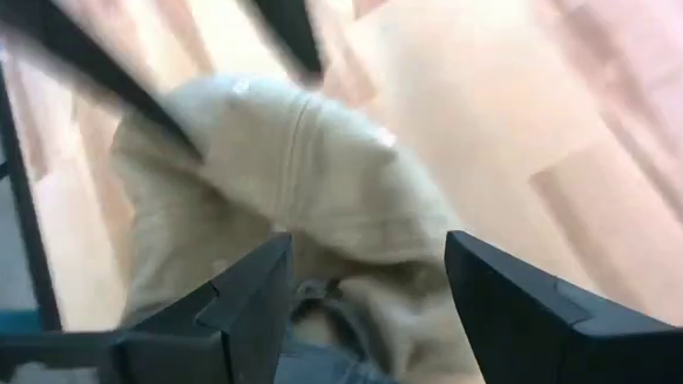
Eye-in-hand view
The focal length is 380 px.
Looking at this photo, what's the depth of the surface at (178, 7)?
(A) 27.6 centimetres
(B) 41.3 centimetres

A

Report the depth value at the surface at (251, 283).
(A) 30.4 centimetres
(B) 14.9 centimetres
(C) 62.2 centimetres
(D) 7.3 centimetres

D

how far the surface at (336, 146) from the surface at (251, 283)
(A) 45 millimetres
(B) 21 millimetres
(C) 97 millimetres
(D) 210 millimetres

C

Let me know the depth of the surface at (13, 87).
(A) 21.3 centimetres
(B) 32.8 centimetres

B

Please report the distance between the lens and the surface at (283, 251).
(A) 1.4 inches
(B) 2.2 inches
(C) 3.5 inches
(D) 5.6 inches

C

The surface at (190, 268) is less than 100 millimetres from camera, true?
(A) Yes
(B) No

B

